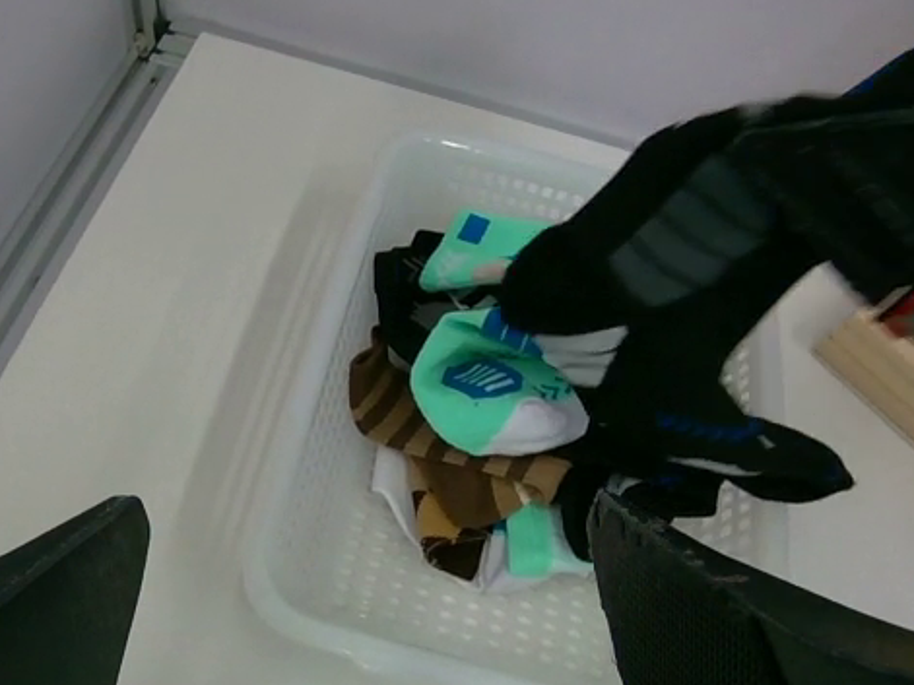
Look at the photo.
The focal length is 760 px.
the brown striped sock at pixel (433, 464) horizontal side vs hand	right
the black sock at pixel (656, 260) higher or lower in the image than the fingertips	higher
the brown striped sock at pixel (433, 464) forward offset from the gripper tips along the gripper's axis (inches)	7.5
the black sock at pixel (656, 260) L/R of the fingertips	right
